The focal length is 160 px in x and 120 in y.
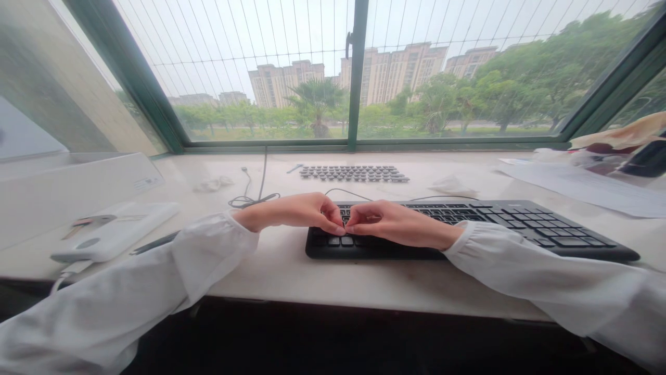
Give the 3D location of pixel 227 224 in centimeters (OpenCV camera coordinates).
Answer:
(-10.7, 5.5, 17.6)

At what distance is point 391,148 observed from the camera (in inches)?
30.35

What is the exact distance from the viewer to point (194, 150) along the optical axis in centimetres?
93.7

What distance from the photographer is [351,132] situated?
28.03 inches

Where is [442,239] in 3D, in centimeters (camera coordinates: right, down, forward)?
(12.7, 7.5, 17.4)

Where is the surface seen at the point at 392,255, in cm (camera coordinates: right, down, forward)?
(9.1, 12.1, 21.6)

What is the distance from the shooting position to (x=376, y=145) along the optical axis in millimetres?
759

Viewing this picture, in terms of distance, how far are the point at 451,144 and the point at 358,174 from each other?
23.80 inches

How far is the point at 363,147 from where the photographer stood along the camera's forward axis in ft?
2.486

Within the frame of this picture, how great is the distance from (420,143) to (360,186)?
55.8cm

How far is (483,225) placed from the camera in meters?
0.181

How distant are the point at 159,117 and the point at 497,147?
1.616 metres

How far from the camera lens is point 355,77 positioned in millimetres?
590

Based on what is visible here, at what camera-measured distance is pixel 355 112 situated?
2.149 feet

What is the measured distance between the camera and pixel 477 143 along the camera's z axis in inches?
29.98
